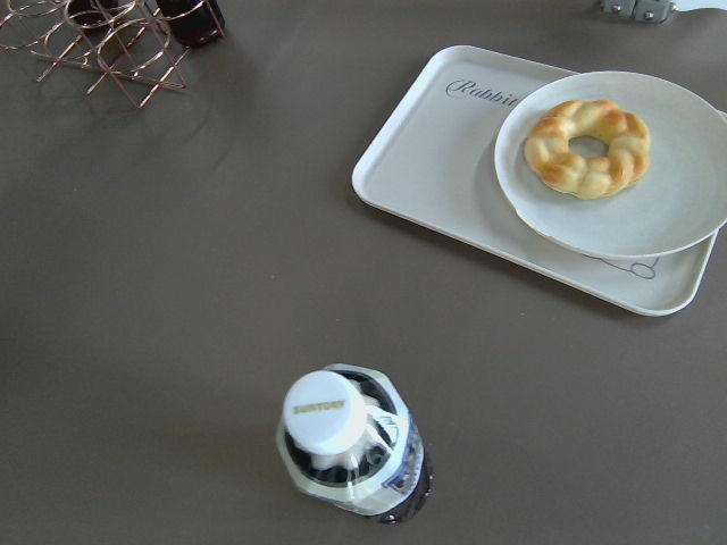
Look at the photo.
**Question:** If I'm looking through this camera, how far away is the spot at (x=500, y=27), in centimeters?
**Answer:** 58.3

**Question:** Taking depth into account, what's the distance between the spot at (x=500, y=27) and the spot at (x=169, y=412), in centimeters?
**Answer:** 51.9

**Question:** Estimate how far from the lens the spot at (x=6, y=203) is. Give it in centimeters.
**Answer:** 58.1

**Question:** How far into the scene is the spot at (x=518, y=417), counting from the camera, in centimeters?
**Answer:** 38.9

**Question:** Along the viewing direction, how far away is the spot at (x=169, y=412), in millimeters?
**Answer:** 434

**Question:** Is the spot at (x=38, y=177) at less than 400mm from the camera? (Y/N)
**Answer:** N

